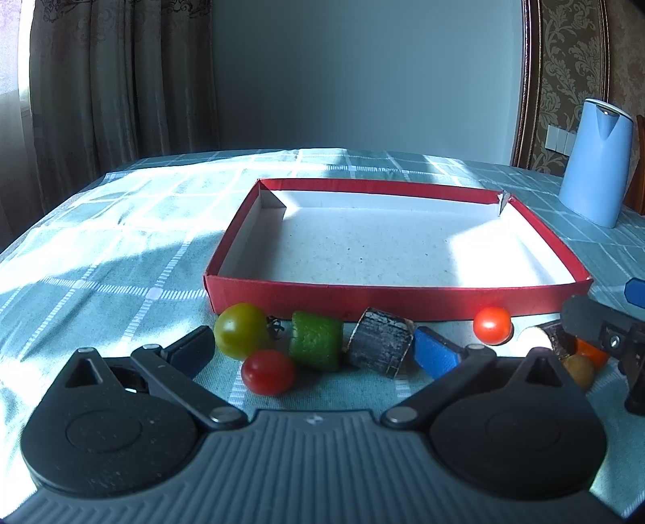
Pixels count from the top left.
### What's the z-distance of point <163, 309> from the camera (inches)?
7.9 inches from the camera.

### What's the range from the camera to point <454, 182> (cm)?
45.4 centimetres.

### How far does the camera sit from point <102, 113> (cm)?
62.3 centimetres, roughly.

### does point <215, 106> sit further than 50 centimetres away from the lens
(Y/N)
Y

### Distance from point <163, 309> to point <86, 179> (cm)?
Estimated: 78.1 centimetres.

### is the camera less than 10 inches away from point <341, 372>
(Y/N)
Y

